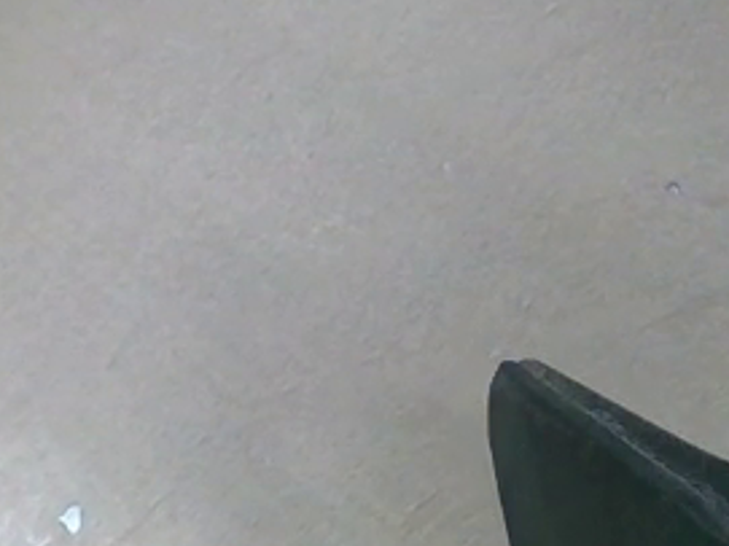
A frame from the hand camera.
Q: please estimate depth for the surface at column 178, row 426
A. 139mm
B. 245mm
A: B
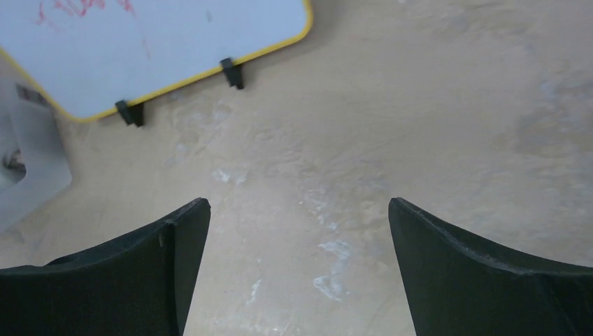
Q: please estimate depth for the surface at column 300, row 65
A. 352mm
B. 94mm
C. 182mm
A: A
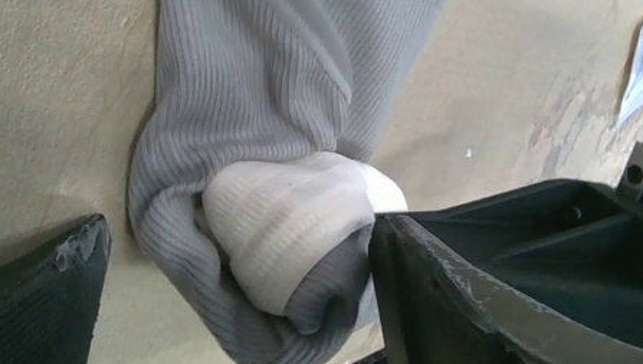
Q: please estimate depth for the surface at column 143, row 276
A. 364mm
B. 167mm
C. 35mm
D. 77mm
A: B
